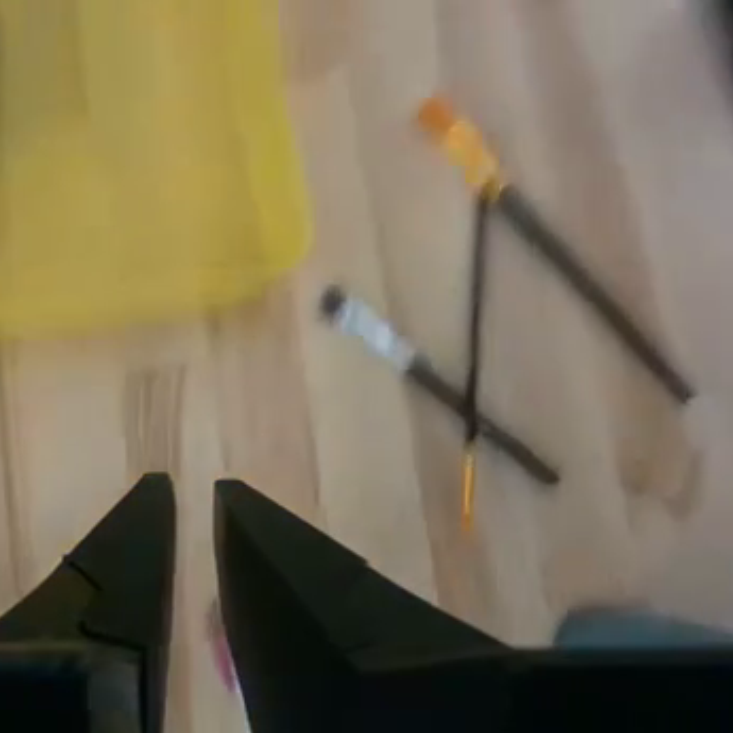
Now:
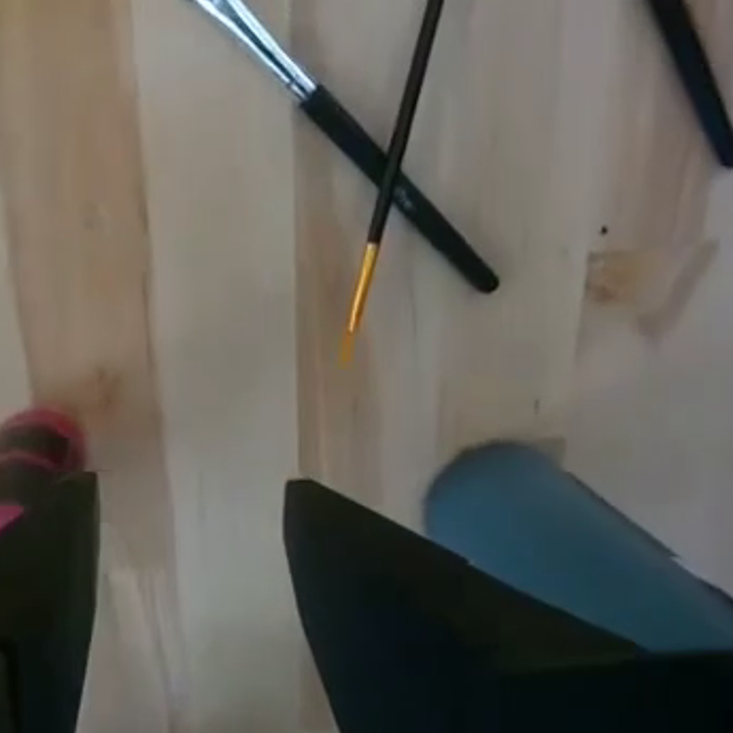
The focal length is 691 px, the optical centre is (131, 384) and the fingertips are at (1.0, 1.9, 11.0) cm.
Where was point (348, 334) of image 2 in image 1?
[464, 517]
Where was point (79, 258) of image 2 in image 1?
[270, 471]
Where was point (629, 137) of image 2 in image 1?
[616, 385]
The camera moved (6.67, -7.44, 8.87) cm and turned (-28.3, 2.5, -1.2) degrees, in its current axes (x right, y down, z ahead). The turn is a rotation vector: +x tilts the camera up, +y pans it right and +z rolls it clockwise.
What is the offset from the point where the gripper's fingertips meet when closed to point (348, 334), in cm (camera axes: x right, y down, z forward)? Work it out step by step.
Same point in image 1: (464, 517)
Lens distortion: small
Corrected for the turn = (464, 517) rotated by (28.3, -2.5, 1.2) degrees = (436, 175)
Disparity in y = 175 − 334 = -159 px
Pixels from centre = 175 − 384 = -209 px
Depth = (focal length × move down − pixels from centre × move ahead) ÷ disparity = (691 × (-7.44) − (-209) × 8.87) ÷ (-159) = (-5141.04 − (-1853.83)) ÷ (-159) = -3287.21 ÷ (-159) = 20.7 cm
Right of the camera = (x − centre x) × depth ÷ focal length = (348 − 131) × 20.7 ÷ 691 = 6.5 cm
Down from the camera = (y − centre y) × depth ÷ focal length = (334 − 384) × 20.7 ÷ 691 = -1.5 cm
Offset = (right, down, depth) − fingertips = (6.5, -1.5, 20.7) − (1.0, 1.9, 11.0) = (5.5, -3.4, 9.7) cm
Between the fingers? no
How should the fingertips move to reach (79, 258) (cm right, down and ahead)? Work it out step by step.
Same point in image 1: (270, 471)
Lens distortion: small
Corrected for the turn = (270, 471) rotated by (28.3, -2.5, 1.2) degrees = (248, 121)
Disparity in x = 248 − 79 = 169 px
Pixels from centre = 248 − 131 = 117 px
Depth = (focal length × move right − pixels from centre × move ahead) ÷ disparity = (691 × 6.67 − 117 × 8.87) ÷ 169 = (4608.97 − 1037.79) ÷ 169 = 3571.18 ÷ 169 = 21.1 cm
Right of the camera = (x − centre x) × depth ÷ focal length = (79 − 131) × 21.1 ÷ 691 = -1.6 cm
Down from the camera = (y − centre y) × depth ÷ focal length = (258 − 384) × 21.1 ÷ 691 = -3.8 cm
Offset = (right, down, depth) − fingertips = (-1.6, -3.8, 21.1) − (1.0, 1.9, 11.0) = (-2.6, -5.7, 10.1) cm
Between the fingers? no
